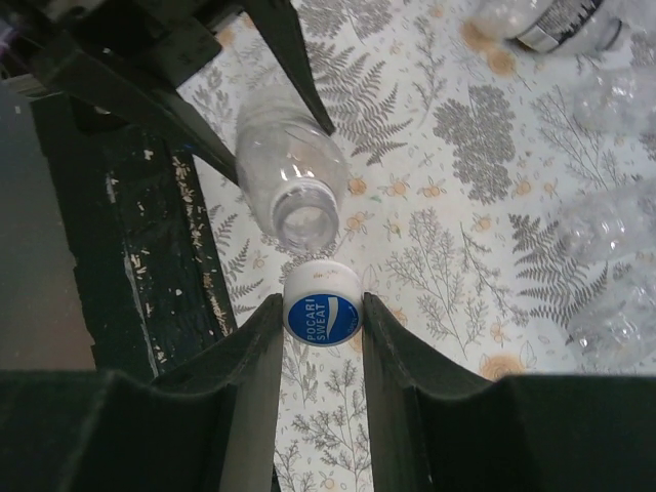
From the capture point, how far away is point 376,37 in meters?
0.439

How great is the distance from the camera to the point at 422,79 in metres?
0.433

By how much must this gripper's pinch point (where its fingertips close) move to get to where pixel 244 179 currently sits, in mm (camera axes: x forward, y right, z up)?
(56, -41, 55)

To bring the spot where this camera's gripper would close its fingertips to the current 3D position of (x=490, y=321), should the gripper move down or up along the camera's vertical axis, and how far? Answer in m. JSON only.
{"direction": "down", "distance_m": 0.051}

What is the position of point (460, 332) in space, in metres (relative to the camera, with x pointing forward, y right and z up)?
(0.397, 0.131, -0.081)

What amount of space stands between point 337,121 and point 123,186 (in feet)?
0.767

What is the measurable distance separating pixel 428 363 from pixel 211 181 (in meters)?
0.372

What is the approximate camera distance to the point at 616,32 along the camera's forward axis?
401 mm

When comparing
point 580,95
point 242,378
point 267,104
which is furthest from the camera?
point 580,95

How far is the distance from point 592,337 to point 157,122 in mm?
429

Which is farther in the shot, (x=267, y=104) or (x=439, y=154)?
(x=439, y=154)

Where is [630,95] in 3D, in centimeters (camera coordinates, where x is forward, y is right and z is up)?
(37.6, 28.5, 14.6)

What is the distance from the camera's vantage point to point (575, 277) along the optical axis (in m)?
0.406

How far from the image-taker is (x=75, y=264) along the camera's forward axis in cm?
40.3

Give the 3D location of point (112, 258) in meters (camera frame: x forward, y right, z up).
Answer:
(0.404, -0.218, -0.008)

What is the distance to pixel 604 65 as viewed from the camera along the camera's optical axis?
43.8 cm

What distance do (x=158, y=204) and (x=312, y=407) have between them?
257 millimetres

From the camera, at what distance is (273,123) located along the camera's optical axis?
21.3 centimetres

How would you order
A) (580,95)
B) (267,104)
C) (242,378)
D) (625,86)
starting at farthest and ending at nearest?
1. (580,95)
2. (625,86)
3. (267,104)
4. (242,378)

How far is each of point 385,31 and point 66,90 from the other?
36.9 cm

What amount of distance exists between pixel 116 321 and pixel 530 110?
0.482 metres

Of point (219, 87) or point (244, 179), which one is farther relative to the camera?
point (219, 87)

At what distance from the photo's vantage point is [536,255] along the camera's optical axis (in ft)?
1.339

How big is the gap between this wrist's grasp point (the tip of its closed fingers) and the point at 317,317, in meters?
0.015

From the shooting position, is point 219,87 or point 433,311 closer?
point 433,311

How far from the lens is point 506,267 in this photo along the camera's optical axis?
0.406m

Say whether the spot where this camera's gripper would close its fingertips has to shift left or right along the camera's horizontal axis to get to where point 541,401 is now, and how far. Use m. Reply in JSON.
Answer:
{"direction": "right", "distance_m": 0.019}
